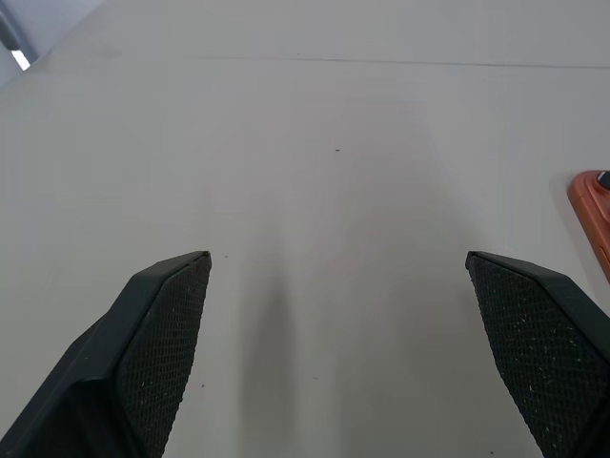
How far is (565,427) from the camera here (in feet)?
0.208

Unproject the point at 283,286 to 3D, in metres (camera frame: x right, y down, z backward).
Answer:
(-0.009, 0.023, -0.155)

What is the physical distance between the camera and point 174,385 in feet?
0.244

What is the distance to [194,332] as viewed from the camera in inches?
3.51

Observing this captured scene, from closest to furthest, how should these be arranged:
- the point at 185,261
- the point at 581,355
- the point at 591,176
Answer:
the point at 581,355, the point at 185,261, the point at 591,176

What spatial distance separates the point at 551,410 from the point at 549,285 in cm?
2.3

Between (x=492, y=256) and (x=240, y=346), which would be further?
(x=240, y=346)

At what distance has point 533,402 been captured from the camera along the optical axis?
72 millimetres

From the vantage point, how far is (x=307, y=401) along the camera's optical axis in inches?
4.91

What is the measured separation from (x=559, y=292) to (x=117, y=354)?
0.078m

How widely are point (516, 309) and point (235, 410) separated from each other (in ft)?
0.299

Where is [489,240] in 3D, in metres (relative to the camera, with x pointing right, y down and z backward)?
(0.080, 0.005, -0.163)

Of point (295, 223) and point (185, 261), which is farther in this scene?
point (295, 223)

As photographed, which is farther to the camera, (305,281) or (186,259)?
(305,281)

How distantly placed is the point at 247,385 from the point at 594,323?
103 mm

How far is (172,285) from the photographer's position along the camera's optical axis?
2.97 inches

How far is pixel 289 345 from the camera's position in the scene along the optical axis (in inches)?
5.44

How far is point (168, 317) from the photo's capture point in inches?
2.86

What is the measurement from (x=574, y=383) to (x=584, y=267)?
11.9 centimetres

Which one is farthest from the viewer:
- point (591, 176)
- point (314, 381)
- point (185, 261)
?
point (591, 176)

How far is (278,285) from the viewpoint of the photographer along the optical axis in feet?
0.509

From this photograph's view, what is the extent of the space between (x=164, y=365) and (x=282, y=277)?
90 mm

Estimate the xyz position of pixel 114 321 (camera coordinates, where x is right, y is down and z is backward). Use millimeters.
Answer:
(-32, 15, -63)
